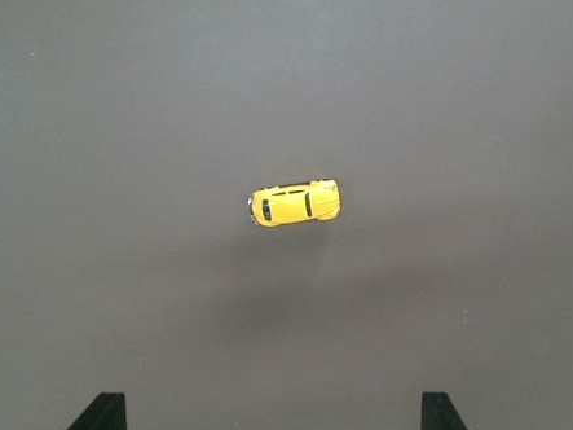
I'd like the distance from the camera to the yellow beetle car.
58.9cm
